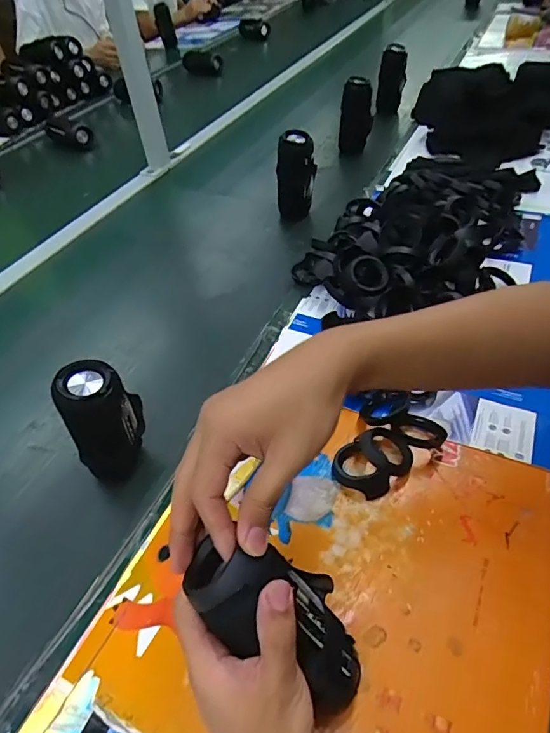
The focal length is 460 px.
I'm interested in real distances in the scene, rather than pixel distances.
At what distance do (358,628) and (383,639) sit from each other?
23 millimetres

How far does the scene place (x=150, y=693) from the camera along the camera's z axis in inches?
15.16

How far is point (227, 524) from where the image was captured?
302mm

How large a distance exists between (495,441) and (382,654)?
0.263 metres

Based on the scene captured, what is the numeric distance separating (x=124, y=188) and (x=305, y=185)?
50.8 centimetres

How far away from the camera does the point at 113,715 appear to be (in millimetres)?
374

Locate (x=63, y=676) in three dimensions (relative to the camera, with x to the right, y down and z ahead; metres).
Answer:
(-0.181, 0.265, 0.397)

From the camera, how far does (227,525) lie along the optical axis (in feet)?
0.991

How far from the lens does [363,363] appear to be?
0.328 metres

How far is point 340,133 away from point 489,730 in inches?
45.61

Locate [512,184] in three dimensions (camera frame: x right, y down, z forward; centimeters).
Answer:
(45.0, -34.4, 87.8)

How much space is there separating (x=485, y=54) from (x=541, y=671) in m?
1.844

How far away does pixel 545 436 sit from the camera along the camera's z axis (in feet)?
1.718

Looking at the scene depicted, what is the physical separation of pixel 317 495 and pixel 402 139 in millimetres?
1026

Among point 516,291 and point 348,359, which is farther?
point 516,291

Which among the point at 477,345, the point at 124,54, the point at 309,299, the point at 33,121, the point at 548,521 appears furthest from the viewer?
the point at 33,121

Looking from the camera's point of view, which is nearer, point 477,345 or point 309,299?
point 477,345

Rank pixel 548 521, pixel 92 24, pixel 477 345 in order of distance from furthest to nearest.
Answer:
pixel 92 24 > pixel 548 521 > pixel 477 345

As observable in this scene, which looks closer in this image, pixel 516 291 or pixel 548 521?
pixel 516 291

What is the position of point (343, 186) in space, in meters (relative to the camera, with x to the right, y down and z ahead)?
(0.176, -0.460, 1.185)

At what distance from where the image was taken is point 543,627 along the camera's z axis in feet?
1.314

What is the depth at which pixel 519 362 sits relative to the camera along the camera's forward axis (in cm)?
36.4

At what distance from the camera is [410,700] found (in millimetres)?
370
